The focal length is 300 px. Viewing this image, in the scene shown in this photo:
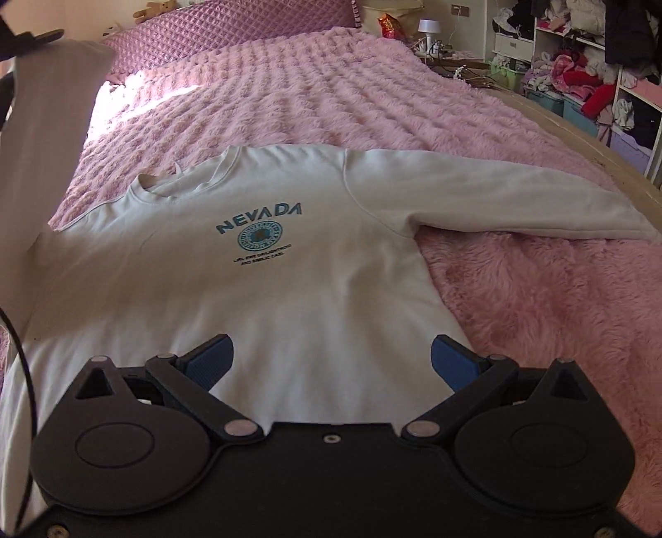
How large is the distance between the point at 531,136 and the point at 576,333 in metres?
0.419

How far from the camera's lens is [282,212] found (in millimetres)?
333

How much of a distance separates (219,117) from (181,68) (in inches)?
40.76

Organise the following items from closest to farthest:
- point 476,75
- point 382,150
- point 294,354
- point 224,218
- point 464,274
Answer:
1. point 294,354
2. point 464,274
3. point 224,218
4. point 382,150
5. point 476,75

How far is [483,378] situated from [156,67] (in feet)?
6.490

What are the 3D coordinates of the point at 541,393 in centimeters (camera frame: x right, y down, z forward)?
(5.6, 3.4, 6.3)

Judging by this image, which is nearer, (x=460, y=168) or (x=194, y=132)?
(x=460, y=168)

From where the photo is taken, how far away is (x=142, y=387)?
7.7 centimetres

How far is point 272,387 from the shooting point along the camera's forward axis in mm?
191

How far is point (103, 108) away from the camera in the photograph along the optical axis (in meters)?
1.055

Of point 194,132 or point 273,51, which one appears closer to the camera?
point 194,132

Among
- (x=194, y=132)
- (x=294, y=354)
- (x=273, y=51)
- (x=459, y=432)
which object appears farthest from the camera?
(x=273, y=51)

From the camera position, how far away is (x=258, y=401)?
7.27 inches

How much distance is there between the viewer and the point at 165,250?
0.306 m

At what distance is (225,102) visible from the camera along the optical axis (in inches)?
32.08

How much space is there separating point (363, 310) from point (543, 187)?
0.289m

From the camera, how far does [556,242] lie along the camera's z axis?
24.9 centimetres

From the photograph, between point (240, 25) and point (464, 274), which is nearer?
point (464, 274)

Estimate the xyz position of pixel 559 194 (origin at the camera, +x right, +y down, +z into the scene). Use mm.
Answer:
(283, -88, 298)

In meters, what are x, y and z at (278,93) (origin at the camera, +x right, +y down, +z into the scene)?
(-0.141, -0.460, 0.720)

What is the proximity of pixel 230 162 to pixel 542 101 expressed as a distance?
212.2 cm

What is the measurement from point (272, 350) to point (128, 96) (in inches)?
62.53

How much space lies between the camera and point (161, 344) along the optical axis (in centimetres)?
21.9
